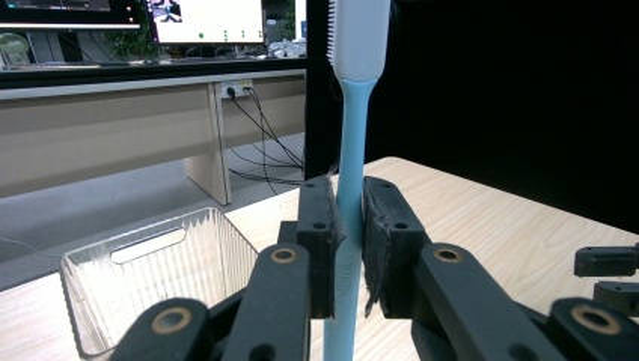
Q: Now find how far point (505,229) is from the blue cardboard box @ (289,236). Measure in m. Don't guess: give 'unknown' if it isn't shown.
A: unknown
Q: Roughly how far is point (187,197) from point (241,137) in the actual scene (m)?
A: I'd say 0.51 m.
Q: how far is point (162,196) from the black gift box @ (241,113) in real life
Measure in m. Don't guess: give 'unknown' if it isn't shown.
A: unknown
